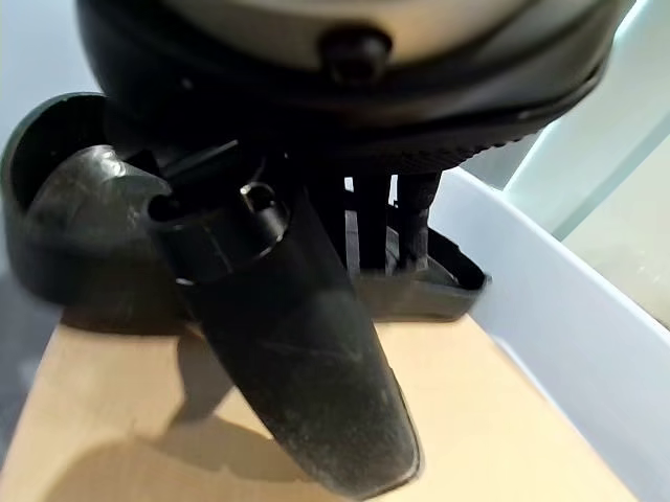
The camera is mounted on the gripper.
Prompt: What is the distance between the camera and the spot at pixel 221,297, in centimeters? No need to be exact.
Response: 6 cm

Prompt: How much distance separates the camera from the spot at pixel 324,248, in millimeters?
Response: 63 mm

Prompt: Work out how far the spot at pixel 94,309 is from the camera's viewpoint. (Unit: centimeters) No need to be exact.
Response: 13 cm

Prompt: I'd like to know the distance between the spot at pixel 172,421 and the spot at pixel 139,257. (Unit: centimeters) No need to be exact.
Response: 7 cm

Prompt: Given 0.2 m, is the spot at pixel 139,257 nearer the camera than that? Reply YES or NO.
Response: YES

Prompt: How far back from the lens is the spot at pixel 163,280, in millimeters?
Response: 136 mm

